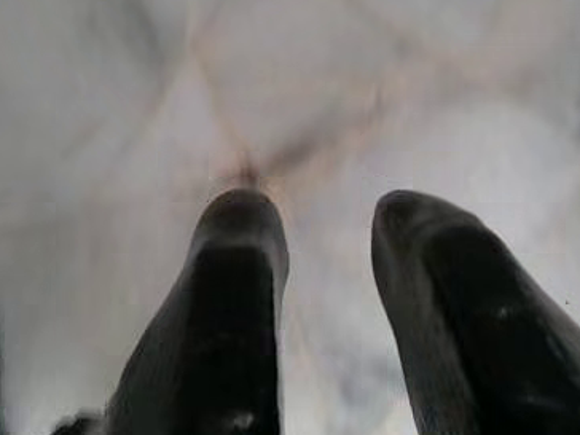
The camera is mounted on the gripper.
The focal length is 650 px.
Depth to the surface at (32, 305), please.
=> Roughly 63.8 cm
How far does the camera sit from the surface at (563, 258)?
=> Roughly 68.5 cm
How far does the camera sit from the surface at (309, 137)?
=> Roughly 67.2 cm
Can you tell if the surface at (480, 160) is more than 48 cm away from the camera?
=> Yes
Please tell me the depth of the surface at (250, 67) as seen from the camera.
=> Roughly 67.4 cm
